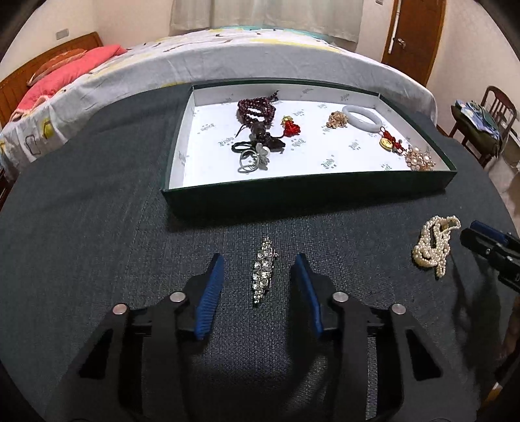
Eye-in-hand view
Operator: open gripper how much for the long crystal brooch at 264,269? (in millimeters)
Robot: 12 mm
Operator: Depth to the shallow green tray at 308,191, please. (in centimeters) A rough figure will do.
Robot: 14 cm
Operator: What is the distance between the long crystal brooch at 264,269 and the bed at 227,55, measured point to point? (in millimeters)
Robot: 472 mm
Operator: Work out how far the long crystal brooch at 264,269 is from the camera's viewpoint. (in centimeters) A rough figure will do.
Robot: 12 cm
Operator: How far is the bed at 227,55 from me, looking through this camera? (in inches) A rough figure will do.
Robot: 14 in
